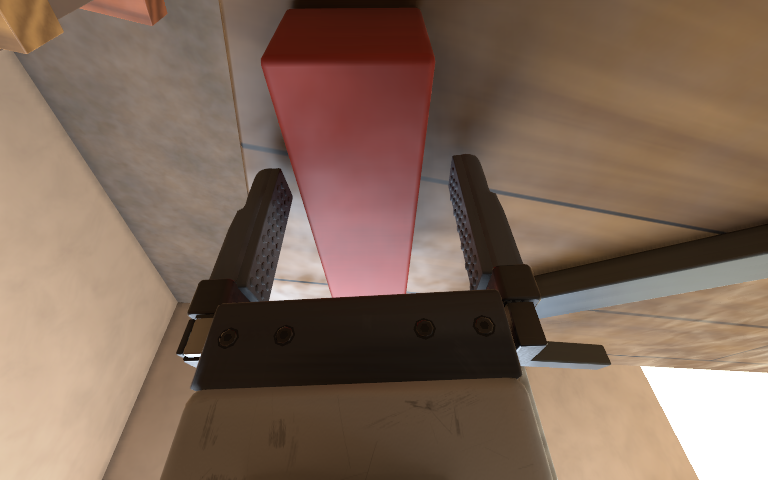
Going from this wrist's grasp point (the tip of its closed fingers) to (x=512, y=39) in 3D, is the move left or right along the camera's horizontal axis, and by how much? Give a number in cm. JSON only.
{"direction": "right", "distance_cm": 4.8}

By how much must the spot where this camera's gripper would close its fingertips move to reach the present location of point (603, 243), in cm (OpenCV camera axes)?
(14.2, 2.9, 5.8)

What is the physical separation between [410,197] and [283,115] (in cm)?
4.6

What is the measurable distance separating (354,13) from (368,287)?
109 millimetres

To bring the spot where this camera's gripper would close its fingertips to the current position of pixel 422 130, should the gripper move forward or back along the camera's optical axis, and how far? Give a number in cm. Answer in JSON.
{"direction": "back", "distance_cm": 4.6}

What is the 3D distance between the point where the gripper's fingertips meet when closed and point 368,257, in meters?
0.034

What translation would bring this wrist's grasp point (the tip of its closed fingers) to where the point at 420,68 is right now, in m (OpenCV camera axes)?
(0.015, -0.012, -0.059)

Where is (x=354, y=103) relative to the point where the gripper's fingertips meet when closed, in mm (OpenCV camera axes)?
(0, -7, -53)

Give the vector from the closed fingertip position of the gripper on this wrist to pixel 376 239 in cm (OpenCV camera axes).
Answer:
(0.4, 2.7, -0.9)

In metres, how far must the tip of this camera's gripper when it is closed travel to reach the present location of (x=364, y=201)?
0.029

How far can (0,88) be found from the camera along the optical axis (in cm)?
76.2

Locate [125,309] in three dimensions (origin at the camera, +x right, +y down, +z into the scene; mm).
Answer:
(-1206, 324, 1398)

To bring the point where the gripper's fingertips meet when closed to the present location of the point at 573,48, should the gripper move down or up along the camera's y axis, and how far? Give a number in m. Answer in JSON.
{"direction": "up", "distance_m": 0.036}

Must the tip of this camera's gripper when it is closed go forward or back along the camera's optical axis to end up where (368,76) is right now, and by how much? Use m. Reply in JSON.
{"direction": "back", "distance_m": 0.058}

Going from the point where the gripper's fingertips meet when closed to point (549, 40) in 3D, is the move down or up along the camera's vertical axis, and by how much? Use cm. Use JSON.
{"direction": "up", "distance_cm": 3.7}

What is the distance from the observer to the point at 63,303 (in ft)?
3.424

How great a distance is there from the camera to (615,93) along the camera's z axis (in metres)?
0.110

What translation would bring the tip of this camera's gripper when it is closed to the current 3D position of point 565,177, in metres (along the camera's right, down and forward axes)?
(0.093, -0.003, 0.014)

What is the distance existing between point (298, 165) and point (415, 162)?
0.114ft

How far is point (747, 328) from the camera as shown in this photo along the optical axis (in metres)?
0.312
